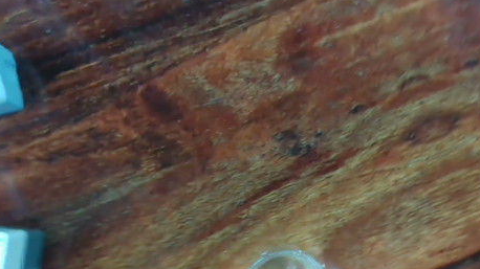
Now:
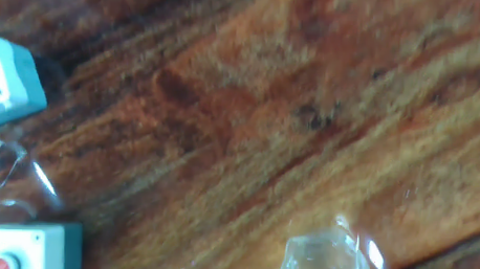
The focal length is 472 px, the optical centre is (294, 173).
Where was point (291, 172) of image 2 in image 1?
[268, 195]
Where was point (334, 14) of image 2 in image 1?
[321, 50]
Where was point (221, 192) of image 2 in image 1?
[195, 209]
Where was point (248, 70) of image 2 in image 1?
[235, 93]
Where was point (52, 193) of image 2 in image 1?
[16, 197]
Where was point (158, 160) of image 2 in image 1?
[133, 172]
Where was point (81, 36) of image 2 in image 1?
[68, 43]
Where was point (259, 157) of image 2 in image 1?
[237, 177]
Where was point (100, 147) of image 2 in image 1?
[74, 154]
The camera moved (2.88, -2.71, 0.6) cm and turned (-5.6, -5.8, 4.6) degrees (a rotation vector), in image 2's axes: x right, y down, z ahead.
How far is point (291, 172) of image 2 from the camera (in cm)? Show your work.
Same point in image 1: (268, 195)
Lens distortion: small
With the camera's turn undone = (268, 195) rotated by (5.6, 5.8, -4.6) degrees = (316, 149)
Parallax in x = 316 - 291 = 25 px
Pixels from centre = 316 - 294 = 22 px
Depth = (focal length * move right - pixels from centre * move ahead) / parallax = (472 * 2.88 - 22 * 0.6) / 25 = (1359.36 - 13.2) / 25 = 1346.16 / 25 = 53.8 cm
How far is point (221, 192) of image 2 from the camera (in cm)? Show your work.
Same point in image 1: (195, 209)
Lens distortion: small
With the camera's turn undone = (195, 209) rotated by (5.6, 5.8, -4.6) degrees = (246, 168)
Parallax in x = 246 - 221 = 25 px
Pixels from centre = 246 - 294 = -48 px
Depth = (focal length * move right - pixels from centre * move ahead) / parallax = (472 * 2.88 - (-48) * 0.6) / 25 = (1359.36 - (-28.8)) / 25 = 1388.16 / 25 = 55.5 cm
